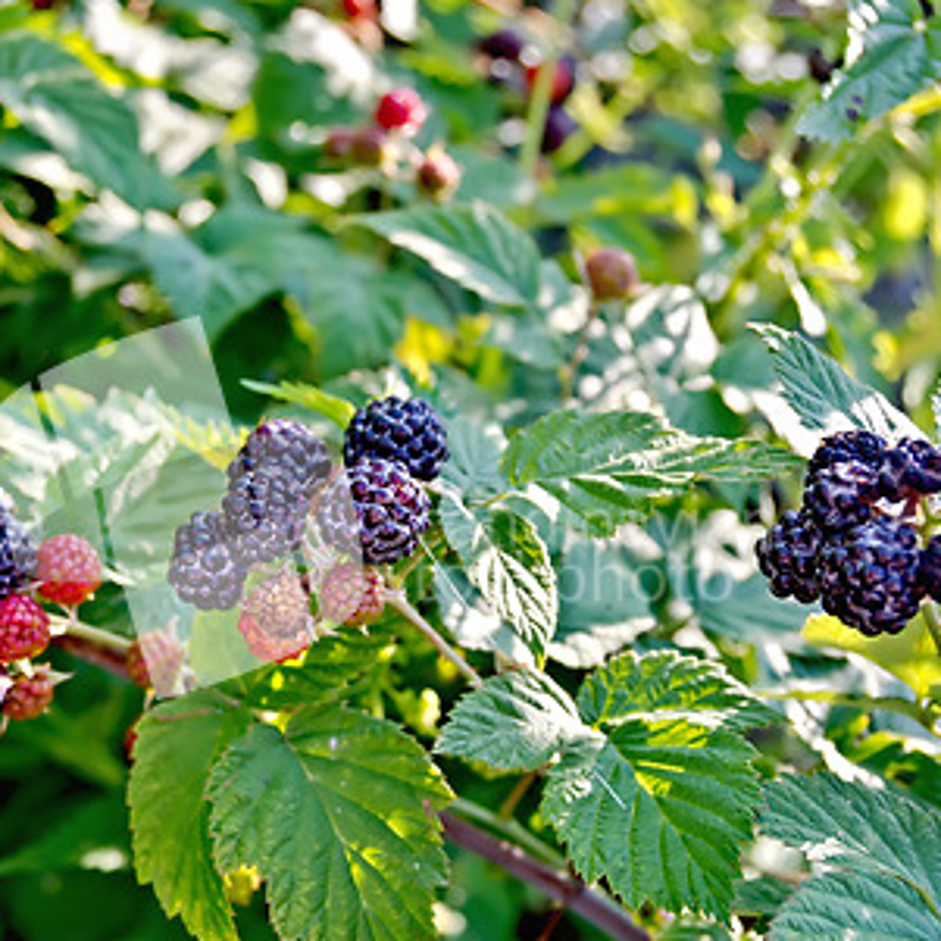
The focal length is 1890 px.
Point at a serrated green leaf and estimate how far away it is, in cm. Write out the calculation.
Location: (626, 464)
Endpoints: (504, 467), (798, 461)
Span in pixels = √((798 - 504)² + (467 - 461)²) = 294 px
True span ≈ 3.7 cm
Distance from the camera = focal length · true span / span in pixels = 1890 · 3.7 / 294 = 23.8 cm
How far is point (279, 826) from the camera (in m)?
0.239
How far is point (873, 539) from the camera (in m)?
0.220
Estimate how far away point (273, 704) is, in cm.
24.8
